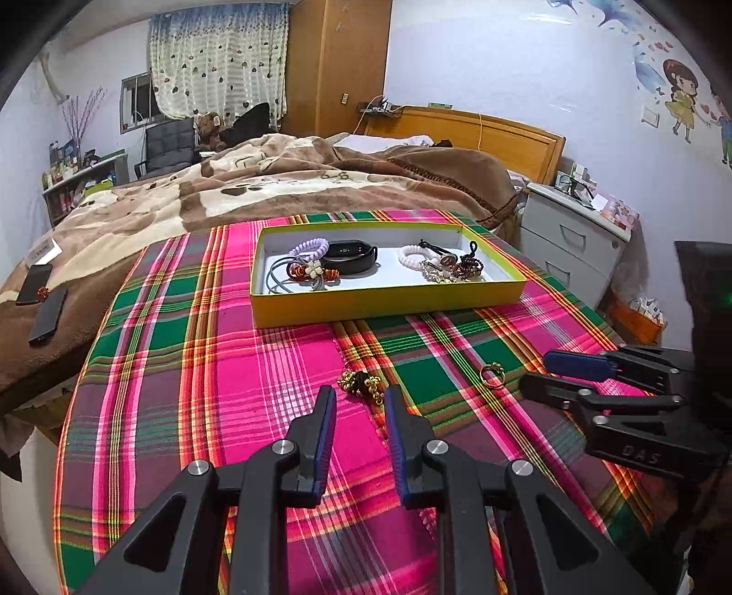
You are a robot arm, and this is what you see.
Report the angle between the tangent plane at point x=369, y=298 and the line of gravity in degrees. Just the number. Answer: 1
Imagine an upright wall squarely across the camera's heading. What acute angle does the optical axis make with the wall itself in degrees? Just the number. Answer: 55
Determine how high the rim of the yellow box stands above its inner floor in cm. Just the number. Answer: 3.0
